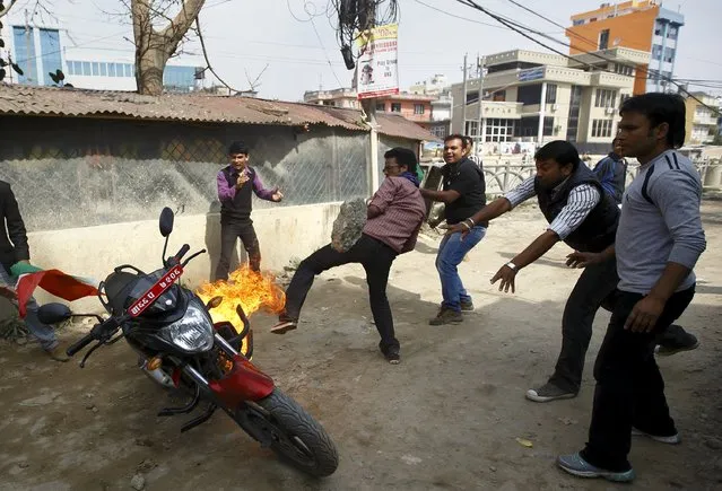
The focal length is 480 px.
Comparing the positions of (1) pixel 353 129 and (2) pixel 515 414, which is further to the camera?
(1) pixel 353 129

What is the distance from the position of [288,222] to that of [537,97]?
5517 centimetres

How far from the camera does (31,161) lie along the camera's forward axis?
4934 mm

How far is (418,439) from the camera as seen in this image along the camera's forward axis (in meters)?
3.03

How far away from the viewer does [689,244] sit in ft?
6.84

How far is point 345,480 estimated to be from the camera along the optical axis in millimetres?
2658

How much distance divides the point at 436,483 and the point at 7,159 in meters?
5.02

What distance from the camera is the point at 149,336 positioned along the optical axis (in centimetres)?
249

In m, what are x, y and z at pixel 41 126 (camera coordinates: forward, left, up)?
(4.97, 3.34, 1.24)

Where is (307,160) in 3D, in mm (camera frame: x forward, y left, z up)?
(7406, 827, 1320)

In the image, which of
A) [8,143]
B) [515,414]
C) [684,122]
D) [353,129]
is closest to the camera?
[684,122]

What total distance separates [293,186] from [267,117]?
1.21m

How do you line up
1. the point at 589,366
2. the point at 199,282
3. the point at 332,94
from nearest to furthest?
1. the point at 589,366
2. the point at 199,282
3. the point at 332,94

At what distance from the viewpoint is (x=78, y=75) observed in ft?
114

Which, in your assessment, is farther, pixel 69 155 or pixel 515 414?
pixel 69 155

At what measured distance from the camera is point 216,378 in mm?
2609

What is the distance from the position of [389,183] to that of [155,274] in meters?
2.01

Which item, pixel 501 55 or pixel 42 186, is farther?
pixel 501 55

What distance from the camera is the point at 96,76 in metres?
35.0

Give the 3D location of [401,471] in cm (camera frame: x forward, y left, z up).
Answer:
(272, -23, -129)

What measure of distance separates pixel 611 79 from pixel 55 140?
6424 cm

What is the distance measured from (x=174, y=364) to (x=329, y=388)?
1.43m

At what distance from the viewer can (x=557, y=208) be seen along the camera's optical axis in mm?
3113
